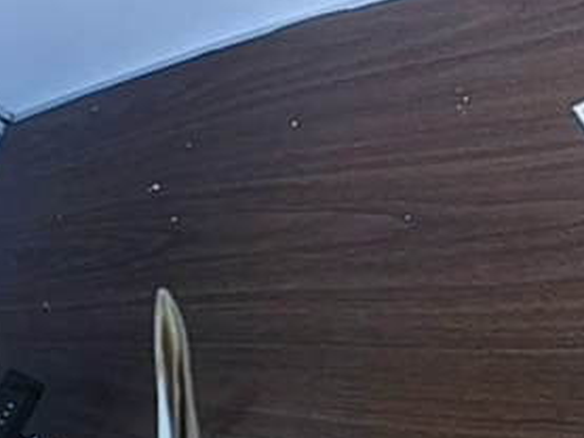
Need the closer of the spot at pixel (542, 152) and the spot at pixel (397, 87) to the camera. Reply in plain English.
Going with the spot at pixel (542, 152).
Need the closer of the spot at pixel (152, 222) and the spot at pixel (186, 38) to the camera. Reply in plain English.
Going with the spot at pixel (152, 222).
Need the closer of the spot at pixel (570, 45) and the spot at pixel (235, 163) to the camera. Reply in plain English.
Going with the spot at pixel (570, 45).
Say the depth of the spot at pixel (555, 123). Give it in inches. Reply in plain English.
It's 16.9 inches away.
